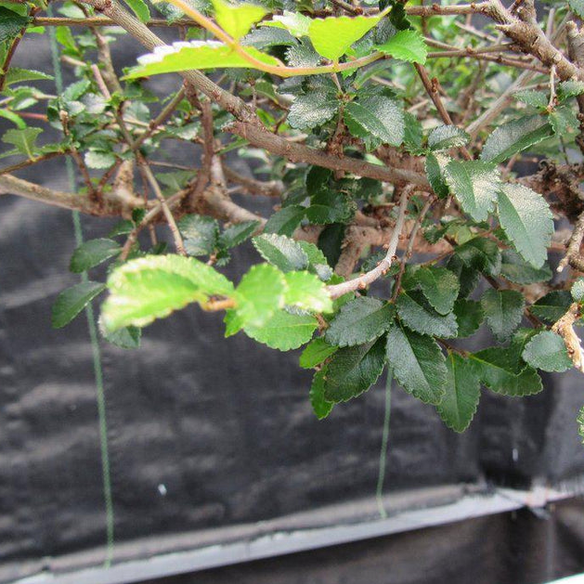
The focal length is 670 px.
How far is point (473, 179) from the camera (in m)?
0.180
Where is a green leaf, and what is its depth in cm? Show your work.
Position in the image: (196, 58)
Edge pixels: (127, 71), (278, 59)
Apparent size = sqrt((278 - 127)**2 + (71 - 59)**2) = 151 px
Actual size ~ 2.9 cm
Depth = focal length * actual size / apparent size = 670 * 2.9 / 151 = 12.9 cm
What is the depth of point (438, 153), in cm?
19.0
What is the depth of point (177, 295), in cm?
12.3
